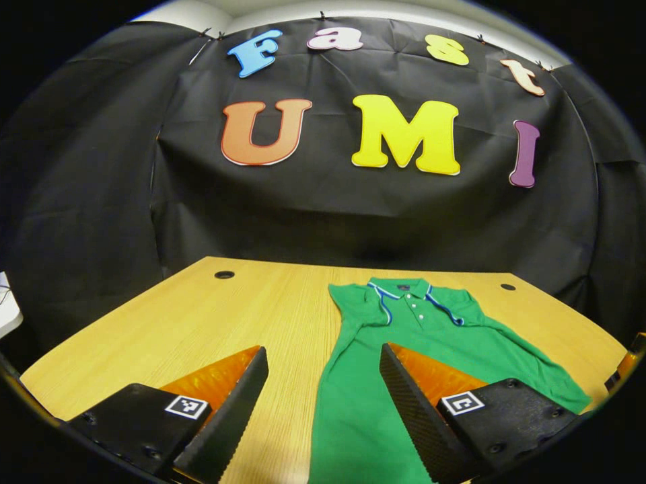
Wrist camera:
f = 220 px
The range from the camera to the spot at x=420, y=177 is 22.8 in.
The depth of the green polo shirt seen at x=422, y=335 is 11.8 in.
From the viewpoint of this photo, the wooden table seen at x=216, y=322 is 12.3 in away.
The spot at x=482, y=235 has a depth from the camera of 24.1 in.
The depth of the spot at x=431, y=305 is 15.2 in.
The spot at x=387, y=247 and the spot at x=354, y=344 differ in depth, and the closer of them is the spot at x=354, y=344.
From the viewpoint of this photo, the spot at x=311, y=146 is 23.2 in away.
